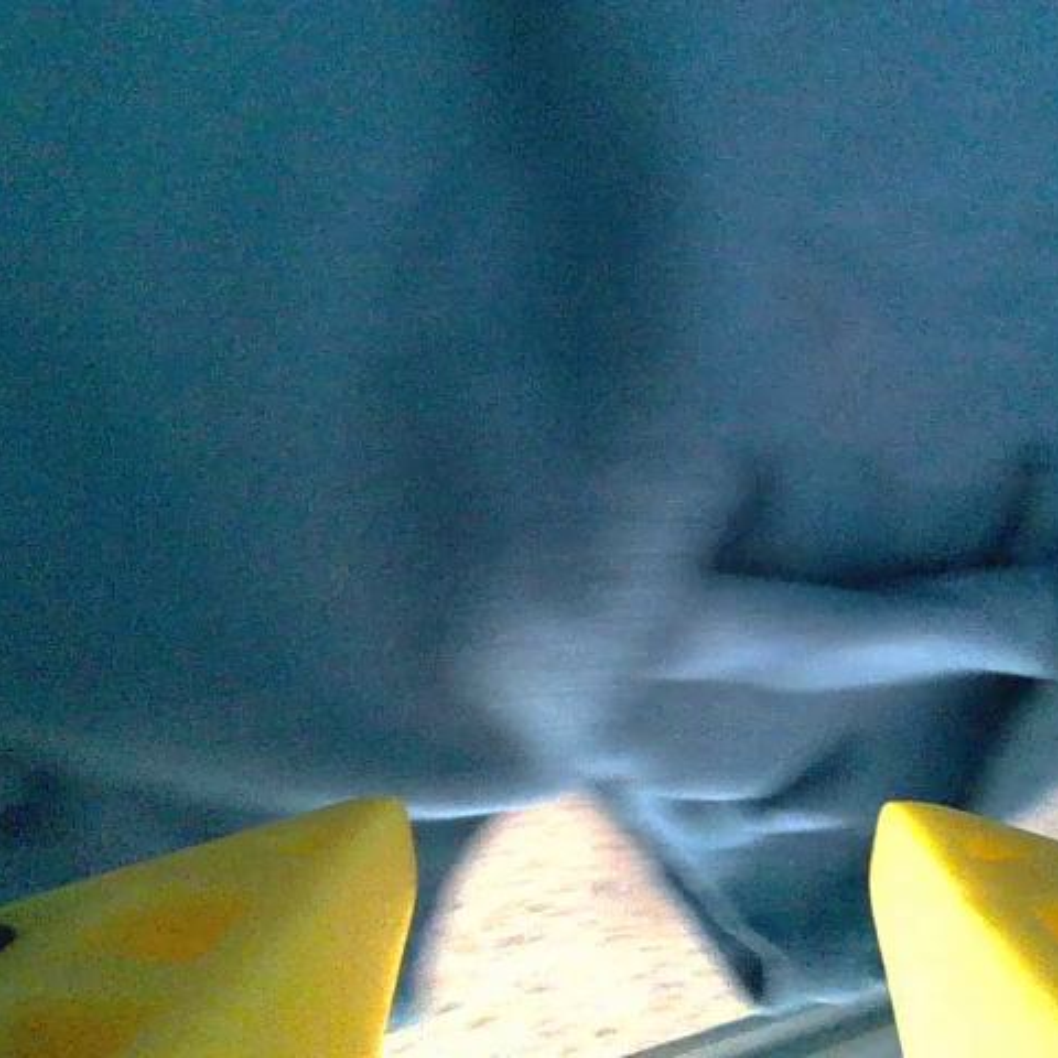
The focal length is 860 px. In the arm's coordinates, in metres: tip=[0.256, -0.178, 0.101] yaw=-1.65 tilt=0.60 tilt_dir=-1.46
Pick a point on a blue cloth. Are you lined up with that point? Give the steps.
Blue cloth: pixel (470, 408)
Going straight down, the gripper lands at: (376, 561)
Offset right in the picture ≈ 0.021 m
Offset up in the picture ≈ 0.027 m
Picture right, in the arm's axes = (cos(yaw), sin(yaw)) = (cos(-1.65), sin(-1.65)) = (-0.079, -0.997)
Picture up, in the arm's axes = (-sin(yaw), cos(yaw)) = (0.997, -0.079)
Move = offset right × picture right + offset up × picture up = 0.021 × (-0.079, -0.997) + 0.027 × (0.997, -0.079) = (0.025, -0.023) m
Target = tip + move = (0.256, -0.178) + (0.025, -0.023) = (0.281, -0.201) m
Length of the move = √(0.025² + (-0.023)²) = 0.034 m
Lined up (within 0.02 m)? 0.034 ≥ 0.02, so no
